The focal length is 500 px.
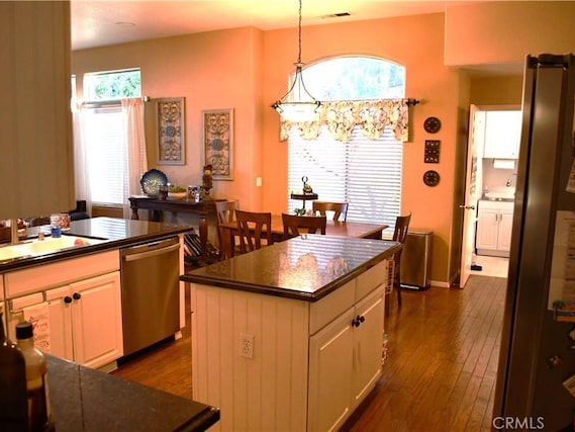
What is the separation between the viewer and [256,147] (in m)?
6.58

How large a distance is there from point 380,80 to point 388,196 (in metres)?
1.41

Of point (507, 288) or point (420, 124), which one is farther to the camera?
point (420, 124)

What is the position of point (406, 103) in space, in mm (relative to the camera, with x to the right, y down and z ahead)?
(1363, -1284, 5742)

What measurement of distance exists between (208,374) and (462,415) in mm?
1574

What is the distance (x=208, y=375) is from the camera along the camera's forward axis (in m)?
2.42

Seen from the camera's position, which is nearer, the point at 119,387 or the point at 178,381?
the point at 119,387

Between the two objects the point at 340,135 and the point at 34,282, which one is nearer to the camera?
the point at 34,282

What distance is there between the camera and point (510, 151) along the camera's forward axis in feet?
24.6

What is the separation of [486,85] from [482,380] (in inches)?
153

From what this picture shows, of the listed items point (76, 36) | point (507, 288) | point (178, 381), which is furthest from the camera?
point (76, 36)

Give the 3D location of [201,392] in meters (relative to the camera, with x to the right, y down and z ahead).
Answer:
(-0.42, 0.86, 2.45)

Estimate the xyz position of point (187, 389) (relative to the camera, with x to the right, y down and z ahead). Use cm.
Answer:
(-65, 111, 321)

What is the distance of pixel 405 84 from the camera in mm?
5824

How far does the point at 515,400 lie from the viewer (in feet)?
6.39

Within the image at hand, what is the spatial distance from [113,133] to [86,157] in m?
0.61

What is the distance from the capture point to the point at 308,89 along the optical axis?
6.50 metres

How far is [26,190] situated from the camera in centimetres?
89

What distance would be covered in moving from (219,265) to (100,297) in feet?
3.59

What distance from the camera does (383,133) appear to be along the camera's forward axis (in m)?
5.99

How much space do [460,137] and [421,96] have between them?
2.12 ft

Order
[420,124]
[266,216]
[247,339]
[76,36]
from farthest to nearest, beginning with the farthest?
[76,36], [420,124], [266,216], [247,339]

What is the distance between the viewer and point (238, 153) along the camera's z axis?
6602 mm
